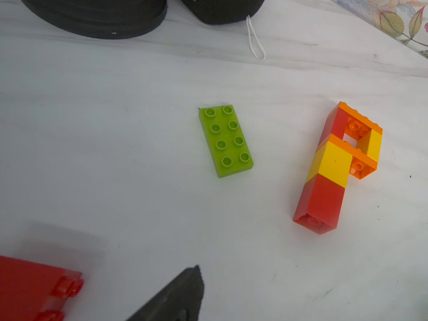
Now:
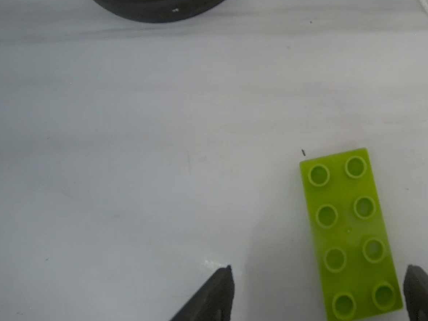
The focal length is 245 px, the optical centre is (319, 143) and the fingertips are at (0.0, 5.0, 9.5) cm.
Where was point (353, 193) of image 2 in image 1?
[227, 119]
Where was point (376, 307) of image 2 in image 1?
[242, 160]
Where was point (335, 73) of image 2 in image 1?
[213, 76]
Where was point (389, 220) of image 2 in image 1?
[244, 132]
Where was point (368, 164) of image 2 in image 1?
[233, 109]
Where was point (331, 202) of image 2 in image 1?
[217, 122]
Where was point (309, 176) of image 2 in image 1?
[205, 112]
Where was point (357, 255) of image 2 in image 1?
[231, 142]
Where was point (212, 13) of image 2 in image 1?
[137, 39]
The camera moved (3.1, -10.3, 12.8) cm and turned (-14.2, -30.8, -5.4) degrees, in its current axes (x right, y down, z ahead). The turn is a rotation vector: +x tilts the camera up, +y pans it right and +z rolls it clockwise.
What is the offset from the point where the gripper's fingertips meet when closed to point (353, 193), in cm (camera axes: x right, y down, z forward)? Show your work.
Match in image 1: (227, 119)
Lens distortion: small
Without the rotation = (227, 119) rotated by (14.2, 30.8, 5.4) degrees = (368, 54)
Disparity in y = 54 - 193 = -139 px
Pixels from centre = 54 - 143 = -89 px
Depth = (focal length × move down - pixels from centre × move ahead) / disparity = (245 × (-10.3) - (-89) × 12.8) / (-139) = (-2523.5 - (-1139.2)) / (-139) = -1384.3 / (-139) = 10.0 cm
Right of the camera = (x - centre x) × depth / focal length = (353 - 319) × 10.0 / 245 = 1.4 cm
Down from the camera = (y - centre y) × depth / focal length = (193 - 143) × 10.0 / 245 = 2.0 cm
Offset = (right, down, depth) - fingertips = (1.4, 2.0, 10.0) - (0.0, 5.0, 9.5) = (1.4, -3.0, 0.5) cm
If I closed now, would that point be between the fingertips? no
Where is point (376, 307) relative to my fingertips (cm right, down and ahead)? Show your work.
Match in image 1: (242, 160)
Lens distortion: small
Without the rotation = (242, 160) rotated by (14.2, 30.8, 5.4) degrees = (379, 97)
Disparity in y = 97 - 307 = -210 px
Pixels from centre = 97 - 143 = -46 px
Depth = (focal length × move down - pixels from centre × move ahead) / disparity = (245 × (-10.3) - (-46) × 12.8) / (-210) = (-2523.5 - (-588.8)) / (-210) = -1934.7 / (-210) = 9.2 cm
Right of the camera ≈ 2.1 cm
Down from the camera ≈ 5.8 cm
Offset = (right, down, depth) - fingertips = (2.1, 5.8, 9.2) - (0.0, 5.0, 9.5) = (2.1, 0.8, -0.3) cm
If I closed now, would that point be between the fingertips? maybe
